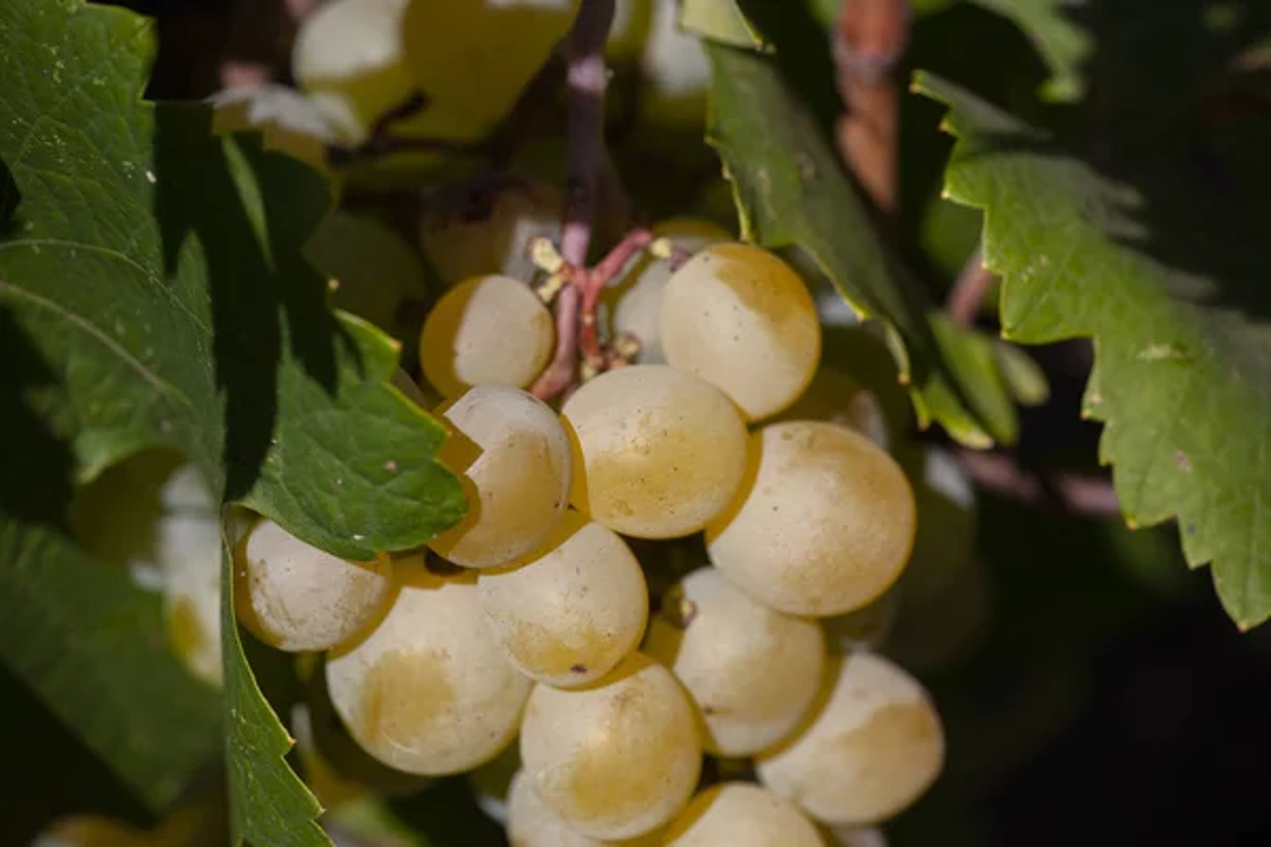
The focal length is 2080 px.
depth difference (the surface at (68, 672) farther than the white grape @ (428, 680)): 3.8 centimeters
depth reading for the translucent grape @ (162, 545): 18.7 centimeters
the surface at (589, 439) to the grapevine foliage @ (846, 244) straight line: 3.6 centimeters
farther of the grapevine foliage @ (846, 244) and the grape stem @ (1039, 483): The grape stem
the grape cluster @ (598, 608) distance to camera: 15.4 centimeters
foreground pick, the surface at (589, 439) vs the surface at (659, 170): The surface at (589, 439)
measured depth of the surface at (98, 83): 15.0 centimeters
